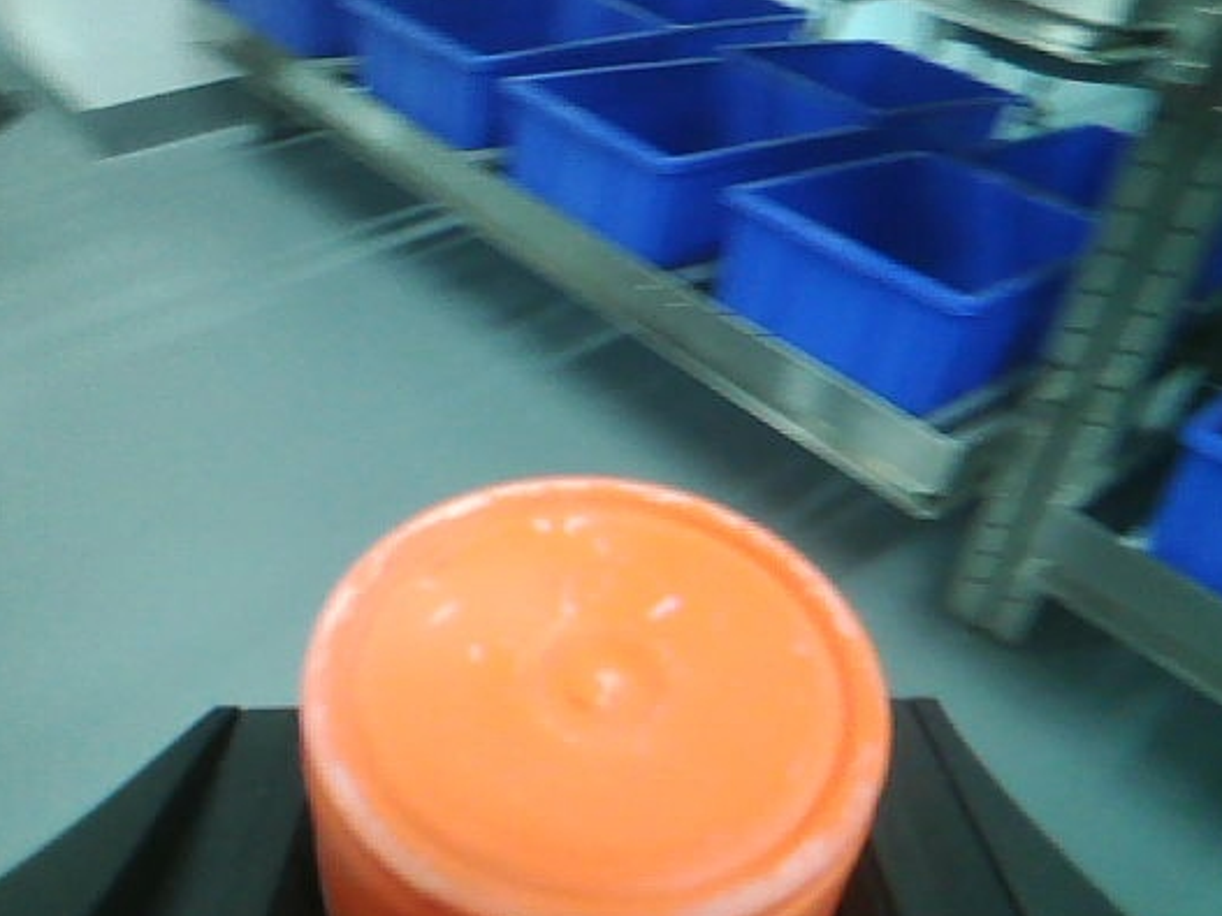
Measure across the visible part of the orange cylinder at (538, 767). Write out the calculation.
Actual size ≈ 4.9 cm
Endpoints: (302, 767), (889, 767)
Size in pixels = 889 - 302 = 587 px
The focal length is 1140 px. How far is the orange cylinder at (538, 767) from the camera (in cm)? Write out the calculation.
Depth = focal length * actual size / size in pixels = 1140 * 4.9 / 587 = 9.5 cm
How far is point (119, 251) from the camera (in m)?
2.162
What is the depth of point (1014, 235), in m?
1.556
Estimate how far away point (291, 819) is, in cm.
10.6
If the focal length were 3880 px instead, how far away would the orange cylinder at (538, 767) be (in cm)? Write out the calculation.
Depth = focal length * actual size / size in pixels = 3880 * 4.9 / 587 = 32.4 cm
